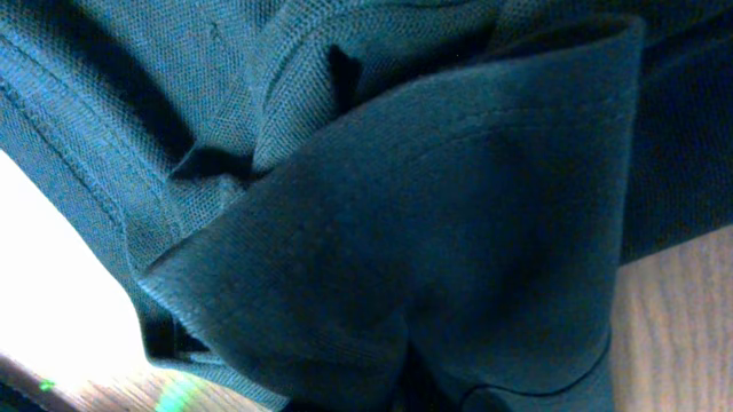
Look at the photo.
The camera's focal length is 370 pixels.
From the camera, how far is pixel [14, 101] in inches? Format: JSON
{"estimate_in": 3.4}
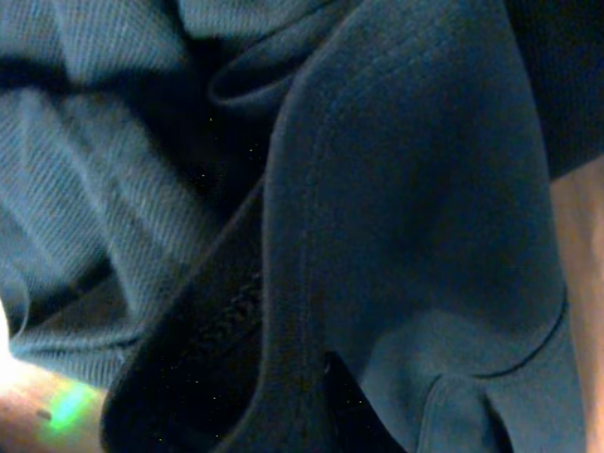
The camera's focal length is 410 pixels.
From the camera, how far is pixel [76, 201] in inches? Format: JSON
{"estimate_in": 3.1}
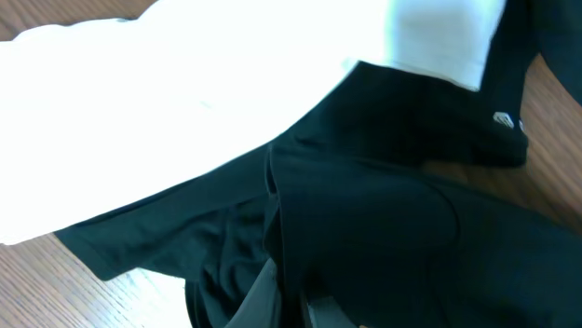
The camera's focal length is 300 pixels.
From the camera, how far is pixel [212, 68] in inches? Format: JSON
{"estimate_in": 9.6}
